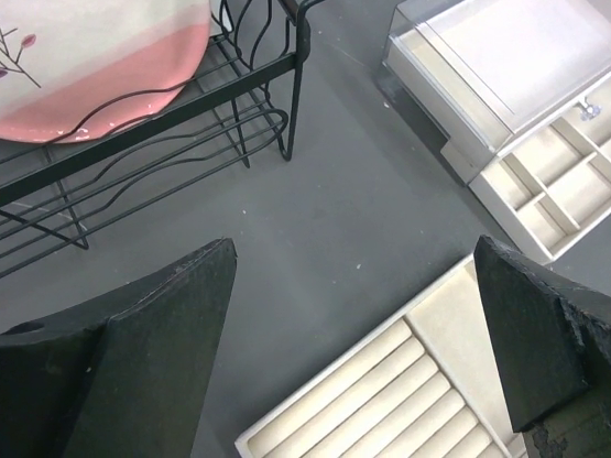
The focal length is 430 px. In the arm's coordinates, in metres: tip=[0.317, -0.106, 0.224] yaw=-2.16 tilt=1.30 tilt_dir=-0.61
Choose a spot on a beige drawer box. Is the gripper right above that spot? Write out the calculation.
Beige drawer box: pixel (558, 185)
Where the gripper would land: (334, 327)
Gap right in the picture ~ 0.208 m
Gap up in the picture ~ 0.129 m
Picture right, in the arm's axes = (cos(yaw), sin(yaw)) = (cos(-2.16), sin(-2.16)) = (-0.556, -0.831)
Picture up, in the arm's axes = (-sin(yaw), cos(yaw)) = (0.831, -0.556)
Move = gap right * picture right + gap up * picture up = 0.208 * (-0.556, -0.831) + 0.129 * (0.831, -0.556) = (-0.008, -0.245) m
New position = tip + move = (0.317, -0.106) + (-0.008, -0.245) = (0.309, -0.351) m
Distance to move = sqrt((-0.008)**2 + (-0.245)**2) = 0.245 m
Lined up (within 0.02 m)? 0.245 >= 0.02, so no
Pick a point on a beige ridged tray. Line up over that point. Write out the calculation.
Beige ridged tray: pixel (414, 391)
Where the gripper would land: (334, 327)
Gap right in the picture ~ 0.059 m
Gap up in the picture ~ -0.046 m
Picture right, in the arm's axes = (cos(yaw), sin(yaw)) = (cos(-2.16), sin(-2.16)) = (-0.556, -0.831)
Picture up, in the arm's axes = (-sin(yaw), cos(yaw)) = (0.831, -0.556)
Move = gap right * picture right + gap up * picture up = 0.059 * (-0.556, -0.831) + (-0.046) * (0.831, -0.556) = (-0.071, -0.023) m
New position = tip + move = (0.317, -0.106) + (-0.071, -0.023) = (0.246, -0.129) m
Distance to move = sqrt((-0.071)**2 + (-0.023)**2) = 0.075 m
Lined up to begin with (within 0.02 m)? 0.075 >= 0.02, so no
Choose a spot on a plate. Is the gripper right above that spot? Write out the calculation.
Plate: pixel (100, 18)
Where the gripper would land: (334, 327)
Gap right in the picture ~ -0.177 m
Gap up in the picture ~ 0.199 m
Picture right, in the arm's axes = (cos(yaw), sin(yaw)) = (cos(-2.16), sin(-2.16)) = (-0.556, -0.831)
Picture up, in the arm's axes = (-sin(yaw), cos(yaw)) = (0.831, -0.556)
Move = gap right * picture right + gap up * picture up = -0.177 * (-0.556, -0.831) + 0.199 * (0.831, -0.556) = (0.264, 0.036) m
New position = tip + move = (0.317, -0.106) + (0.264, 0.036) = (0.581, -0.070) m
Distance to move = sqrt(0.264**2 + 0.036**2) = 0.266 m
Lined up (within 0.02 m)? 0.266 >= 0.02, so no
